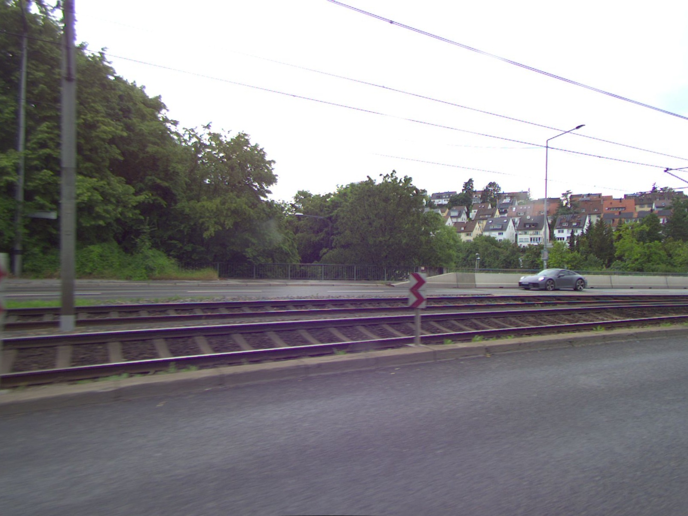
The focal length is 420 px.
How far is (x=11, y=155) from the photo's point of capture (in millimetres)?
18115

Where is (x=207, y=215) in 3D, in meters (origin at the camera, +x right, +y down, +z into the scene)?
(-7.62, -2.28, 23.43)

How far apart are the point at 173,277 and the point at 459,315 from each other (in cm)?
1586

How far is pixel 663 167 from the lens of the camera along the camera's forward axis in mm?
19925

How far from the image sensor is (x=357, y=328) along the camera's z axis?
334 inches

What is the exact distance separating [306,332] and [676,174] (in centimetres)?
1999

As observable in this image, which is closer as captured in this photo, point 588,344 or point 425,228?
point 588,344

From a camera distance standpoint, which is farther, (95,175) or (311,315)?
(95,175)

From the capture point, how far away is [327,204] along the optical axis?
40385 millimetres

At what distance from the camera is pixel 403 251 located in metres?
30.3

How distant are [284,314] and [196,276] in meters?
14.8

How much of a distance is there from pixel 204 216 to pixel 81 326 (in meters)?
16.5

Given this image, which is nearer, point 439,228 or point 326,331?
point 326,331

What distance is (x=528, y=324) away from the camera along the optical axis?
9451 millimetres

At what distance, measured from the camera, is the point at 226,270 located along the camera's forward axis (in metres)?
26.1

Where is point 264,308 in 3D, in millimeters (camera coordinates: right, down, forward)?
(-1988, 1217, 10516)

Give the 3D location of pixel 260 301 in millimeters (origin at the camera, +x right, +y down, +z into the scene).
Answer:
(-2387, 1187, 12006)

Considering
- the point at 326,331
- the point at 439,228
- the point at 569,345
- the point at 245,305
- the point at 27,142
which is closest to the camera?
the point at 569,345

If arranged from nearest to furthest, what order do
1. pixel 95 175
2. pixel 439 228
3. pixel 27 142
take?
pixel 27 142
pixel 95 175
pixel 439 228

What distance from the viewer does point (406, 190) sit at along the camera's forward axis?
27.6 m

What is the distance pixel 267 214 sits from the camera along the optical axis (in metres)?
25.8

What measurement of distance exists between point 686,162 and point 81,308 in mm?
23675

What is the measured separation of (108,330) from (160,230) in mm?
20384
